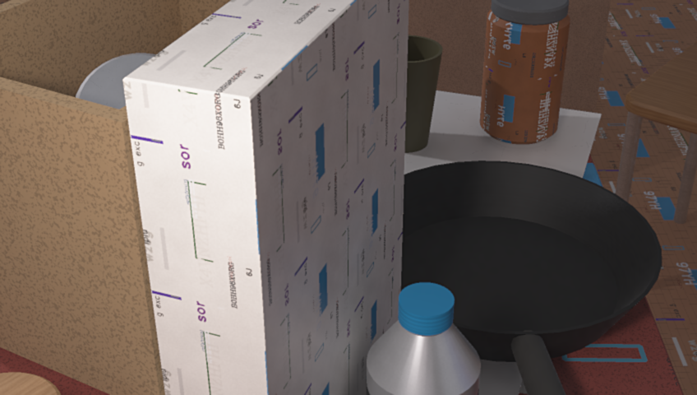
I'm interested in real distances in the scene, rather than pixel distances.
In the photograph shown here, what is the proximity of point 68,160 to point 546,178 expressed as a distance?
1.416ft

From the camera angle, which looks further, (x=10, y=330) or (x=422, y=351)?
(x=10, y=330)

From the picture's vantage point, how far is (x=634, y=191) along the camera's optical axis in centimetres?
243.4

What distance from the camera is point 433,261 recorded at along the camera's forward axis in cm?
80.3

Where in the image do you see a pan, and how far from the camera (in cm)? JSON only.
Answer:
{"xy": [526, 258], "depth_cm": 80.5}

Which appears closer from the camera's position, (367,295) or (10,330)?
(367,295)

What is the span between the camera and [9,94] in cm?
57.9

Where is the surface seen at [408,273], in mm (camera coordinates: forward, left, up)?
(788, -48, -61)

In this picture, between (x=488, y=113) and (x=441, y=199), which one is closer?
(x=441, y=199)

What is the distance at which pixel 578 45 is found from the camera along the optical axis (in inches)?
88.04

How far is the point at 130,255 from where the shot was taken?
59.3 cm

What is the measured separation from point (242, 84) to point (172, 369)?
0.496ft

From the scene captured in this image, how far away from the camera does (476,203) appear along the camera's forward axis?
0.861 meters

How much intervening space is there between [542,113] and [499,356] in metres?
0.341

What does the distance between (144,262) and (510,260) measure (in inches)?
13.06

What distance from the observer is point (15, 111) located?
584 millimetres

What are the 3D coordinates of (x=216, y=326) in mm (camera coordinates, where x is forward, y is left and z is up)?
(428, 58, -56)

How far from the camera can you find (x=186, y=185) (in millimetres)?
394
